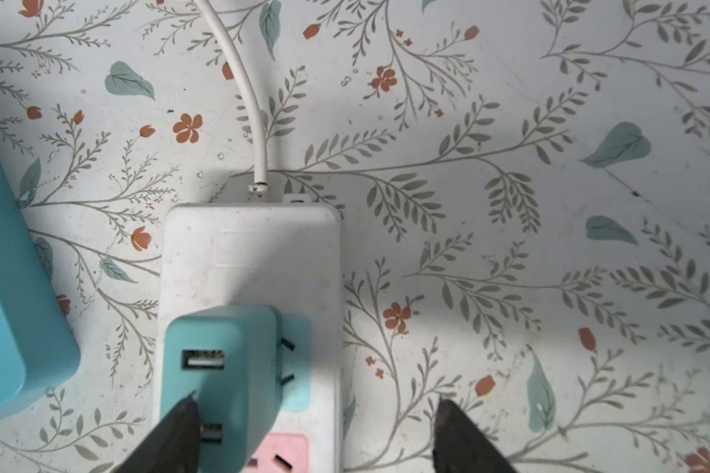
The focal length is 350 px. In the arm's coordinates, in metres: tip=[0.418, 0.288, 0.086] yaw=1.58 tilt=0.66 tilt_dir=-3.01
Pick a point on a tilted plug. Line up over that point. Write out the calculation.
Tilted plug: pixel (234, 368)
Going straight down, the gripper lands at: (324, 376)
Offset right in the image ≈ -0.022 m
Offset up in the image ≈ 0.011 m
Image right, in the arm's axes = (cos(yaw), sin(yaw)) = (cos(1.58), sin(1.58)) = (-0.009, 1.000)
Image up, in the arm's axes = (-sin(yaw), cos(yaw)) = (-1.000, -0.009)
Move = offset right × image right + offset up × image up = -0.022 × (-0.009, 1.000) + 0.011 × (-1.000, -0.009) = (-0.011, -0.022) m
Target = tip + move = (0.418, 0.288) + (-0.011, -0.022) = (0.407, 0.266) m
Distance to move = √((-0.011)² + (-0.022)²) = 0.025 m
Lined up already (within 0.02 m)? 0.025 ≥ 0.02, so no
